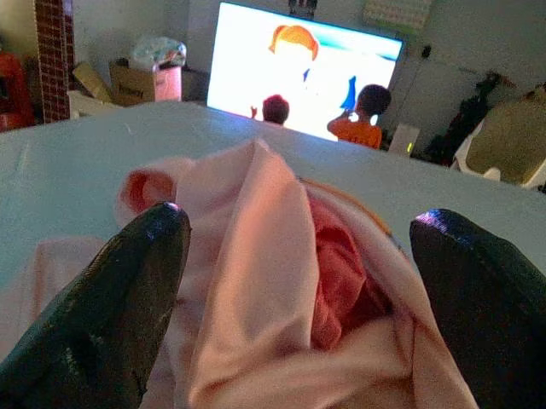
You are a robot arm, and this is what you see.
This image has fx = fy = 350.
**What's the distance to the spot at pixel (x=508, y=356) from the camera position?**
6.7 cm

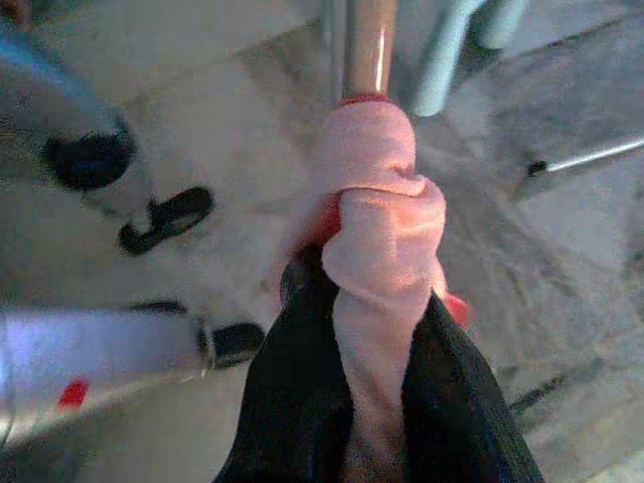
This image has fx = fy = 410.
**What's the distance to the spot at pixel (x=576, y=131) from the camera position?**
84.7 cm

